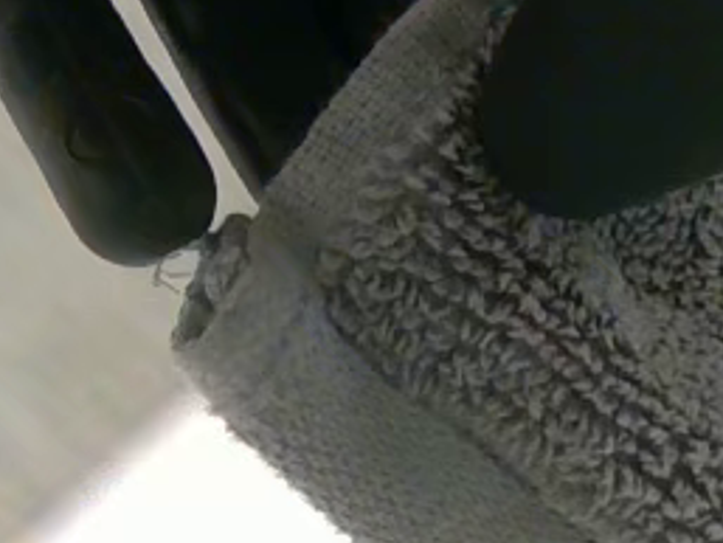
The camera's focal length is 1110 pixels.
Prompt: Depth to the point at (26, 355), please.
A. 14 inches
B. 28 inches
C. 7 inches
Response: B

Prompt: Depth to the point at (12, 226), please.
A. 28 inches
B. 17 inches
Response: A

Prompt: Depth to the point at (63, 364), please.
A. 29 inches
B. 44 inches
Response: A

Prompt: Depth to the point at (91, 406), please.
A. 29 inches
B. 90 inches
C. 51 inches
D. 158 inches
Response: A

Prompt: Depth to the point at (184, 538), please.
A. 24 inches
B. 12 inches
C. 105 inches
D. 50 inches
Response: A

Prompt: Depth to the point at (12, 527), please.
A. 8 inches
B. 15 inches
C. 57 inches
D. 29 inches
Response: D

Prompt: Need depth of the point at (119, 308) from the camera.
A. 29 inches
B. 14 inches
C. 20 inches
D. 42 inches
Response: A

